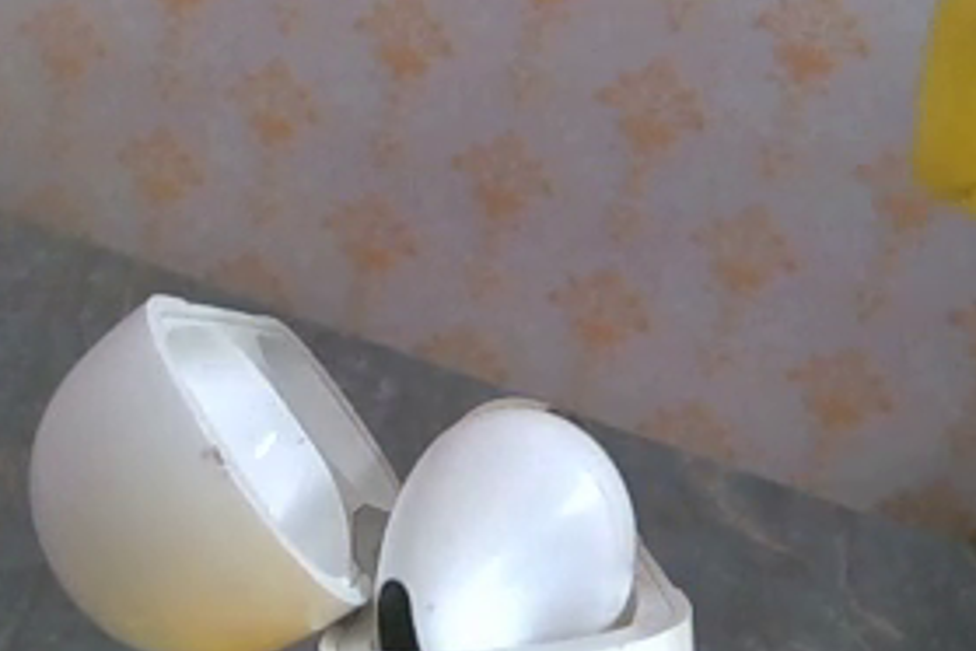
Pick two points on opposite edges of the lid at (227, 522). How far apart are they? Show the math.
Real span ≈ 2.0 cm
Edge pixels: (95, 346), (309, 631)
Span in pixels = √((309 − 95)² + (631 − 346)²) = 356 px
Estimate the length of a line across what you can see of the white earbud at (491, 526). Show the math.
Real span ≈ 1.4 cm
Edge pixels: (386, 526), (634, 526)
Span in pixels = 634 − 386 = 248 px
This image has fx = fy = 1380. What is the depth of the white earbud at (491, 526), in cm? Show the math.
Distance = focal length × real span / span in pixels = 1380 × 1.4 / 248 = 7.8 cm
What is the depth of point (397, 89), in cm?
77.1
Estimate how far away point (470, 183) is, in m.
0.778
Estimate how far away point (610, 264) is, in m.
0.771
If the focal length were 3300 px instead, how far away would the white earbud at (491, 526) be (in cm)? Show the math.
Distance = focal length × real span / span in pixels = 3300 × 1.4 / 248 = 18.6 cm
